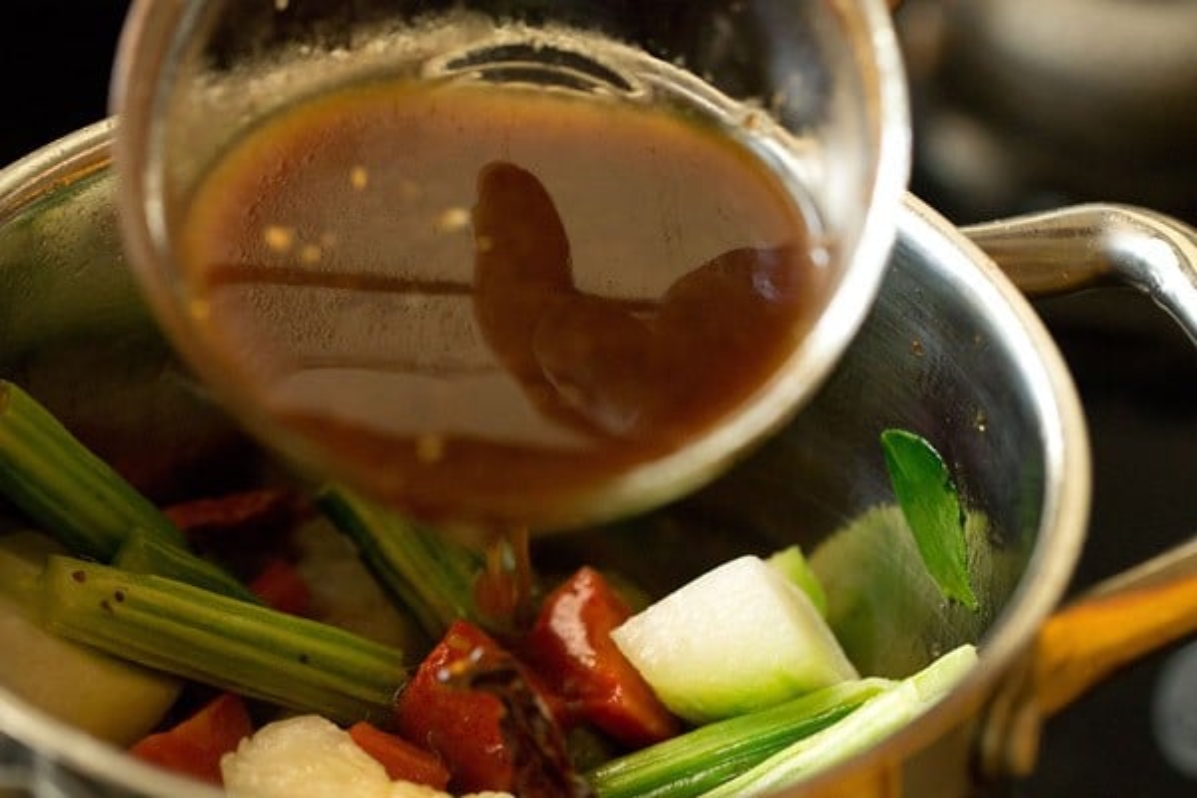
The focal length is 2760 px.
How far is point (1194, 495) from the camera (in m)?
0.60
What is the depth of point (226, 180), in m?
0.44
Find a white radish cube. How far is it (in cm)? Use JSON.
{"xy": [733, 643], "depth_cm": 49.2}
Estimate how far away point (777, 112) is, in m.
0.45
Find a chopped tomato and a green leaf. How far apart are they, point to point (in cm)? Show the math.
Chopped tomato: at (595, 661), depth ≈ 50.2 cm
Green leaf: at (930, 511), depth ≈ 49.4 cm
Offset in the image plane ≈ 6.6 cm
Depth offset = 50.2 − 49.4 = 0.8 cm
Straight-line distance = √(offset in the image plane² + depth offset²) = √(6.6² + 0.8²) = 6.6 cm
